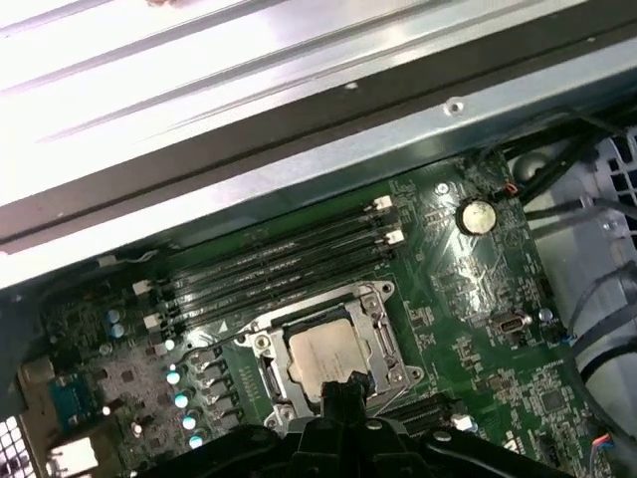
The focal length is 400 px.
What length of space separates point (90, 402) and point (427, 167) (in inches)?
10.02

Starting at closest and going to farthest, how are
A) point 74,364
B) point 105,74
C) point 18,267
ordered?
point 18,267, point 74,364, point 105,74

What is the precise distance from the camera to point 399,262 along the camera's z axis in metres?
0.243

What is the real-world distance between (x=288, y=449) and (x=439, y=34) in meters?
0.266

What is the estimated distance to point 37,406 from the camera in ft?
0.718

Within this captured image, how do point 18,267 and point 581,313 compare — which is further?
point 581,313

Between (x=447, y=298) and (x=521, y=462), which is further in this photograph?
(x=447, y=298)

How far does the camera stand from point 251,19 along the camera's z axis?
0.864ft

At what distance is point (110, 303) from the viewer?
243 mm

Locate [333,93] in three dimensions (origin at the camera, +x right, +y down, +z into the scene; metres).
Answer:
(0.004, -0.035, 0.091)

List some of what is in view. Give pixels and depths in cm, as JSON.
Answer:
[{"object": "round coin battery", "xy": [477, 213], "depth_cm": 23.7}]

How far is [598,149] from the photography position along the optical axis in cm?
25.0

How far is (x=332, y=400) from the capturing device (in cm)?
14.0

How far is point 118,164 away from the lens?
91 mm

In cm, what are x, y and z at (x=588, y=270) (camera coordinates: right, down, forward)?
(17.8, 1.7, 25.6)

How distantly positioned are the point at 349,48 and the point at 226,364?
0.221 metres

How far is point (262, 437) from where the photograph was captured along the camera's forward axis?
0.348 ft

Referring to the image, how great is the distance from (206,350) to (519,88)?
211 millimetres
